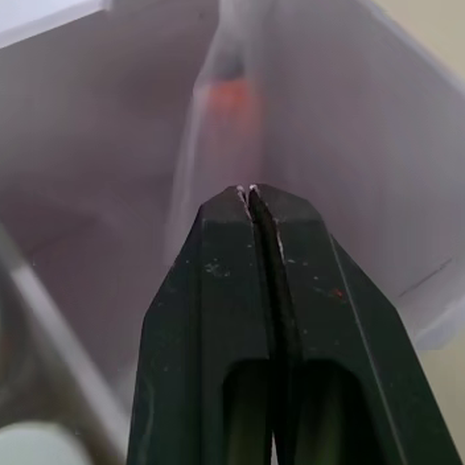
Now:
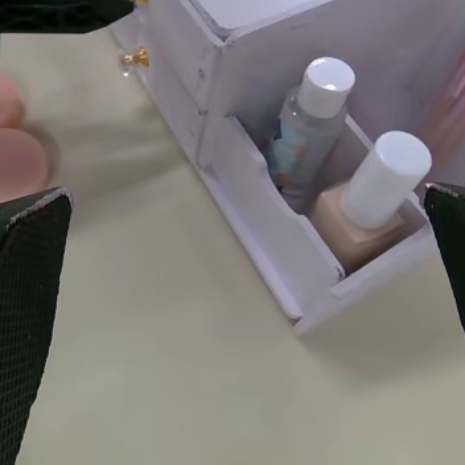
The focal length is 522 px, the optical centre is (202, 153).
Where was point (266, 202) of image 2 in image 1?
out of view
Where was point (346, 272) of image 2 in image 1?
out of view
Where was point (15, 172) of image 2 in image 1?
out of view
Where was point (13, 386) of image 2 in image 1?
on the gripper
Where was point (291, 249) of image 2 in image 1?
out of view
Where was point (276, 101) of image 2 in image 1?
out of view
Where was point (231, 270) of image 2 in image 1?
out of view
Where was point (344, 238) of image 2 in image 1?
out of view
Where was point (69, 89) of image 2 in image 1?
out of view
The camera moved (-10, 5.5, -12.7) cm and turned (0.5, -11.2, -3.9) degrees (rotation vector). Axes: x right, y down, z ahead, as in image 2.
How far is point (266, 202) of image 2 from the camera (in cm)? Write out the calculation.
In image 1: out of view, so can't triangulate
Depth ≈ 27.0 cm
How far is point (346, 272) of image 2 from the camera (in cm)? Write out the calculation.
In image 1: out of view, so can't triangulate
Depth ≈ 25.3 cm
